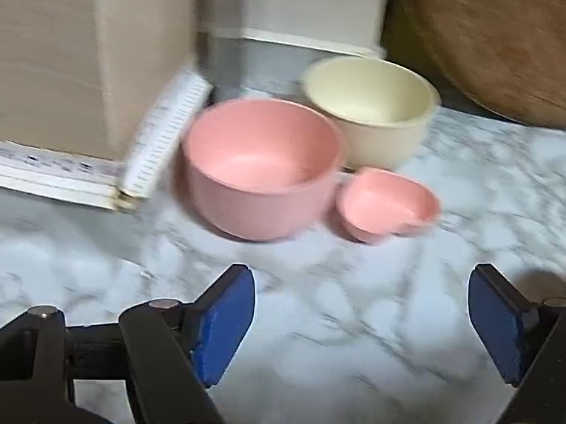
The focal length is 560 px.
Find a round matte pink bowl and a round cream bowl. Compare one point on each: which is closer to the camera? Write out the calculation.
Round matte pink bowl: at (263, 159), depth ≈ 43.9 cm
Round cream bowl: at (382, 106), depth ≈ 51.7 cm
Comparison: 43.9 < 51.7
Closer to the camera: round matte pink bowl
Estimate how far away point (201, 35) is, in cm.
42.9
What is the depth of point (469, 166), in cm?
49.5
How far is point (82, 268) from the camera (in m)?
0.329
